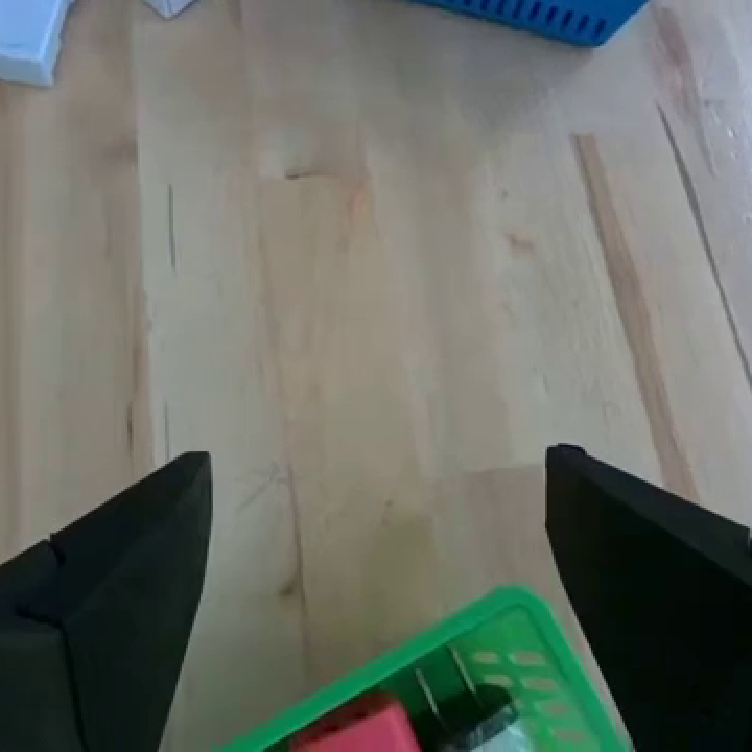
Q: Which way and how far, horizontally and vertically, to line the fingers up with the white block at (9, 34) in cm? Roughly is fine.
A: 13 to the left and 9 up
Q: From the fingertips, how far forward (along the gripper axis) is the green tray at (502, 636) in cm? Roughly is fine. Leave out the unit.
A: 6
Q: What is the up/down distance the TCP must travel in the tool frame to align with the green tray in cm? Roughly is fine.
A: 8 down
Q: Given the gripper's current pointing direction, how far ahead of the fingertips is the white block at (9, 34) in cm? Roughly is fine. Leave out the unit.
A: 19
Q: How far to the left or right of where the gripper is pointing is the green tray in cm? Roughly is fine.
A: 4 to the right
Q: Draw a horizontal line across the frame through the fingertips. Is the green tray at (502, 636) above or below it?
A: below
